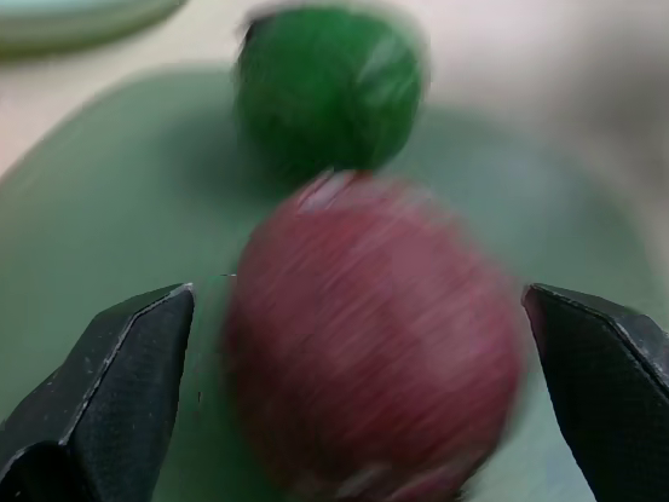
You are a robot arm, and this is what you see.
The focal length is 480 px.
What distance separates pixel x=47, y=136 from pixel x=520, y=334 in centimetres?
15.3
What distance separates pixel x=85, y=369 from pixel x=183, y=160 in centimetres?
10.2
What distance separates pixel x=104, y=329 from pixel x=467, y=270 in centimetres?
5.8
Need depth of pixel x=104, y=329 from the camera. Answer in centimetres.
7.0
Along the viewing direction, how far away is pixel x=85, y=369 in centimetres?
6.2
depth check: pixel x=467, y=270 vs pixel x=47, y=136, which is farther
pixel x=47, y=136
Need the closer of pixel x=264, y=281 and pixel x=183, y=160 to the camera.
pixel x=264, y=281
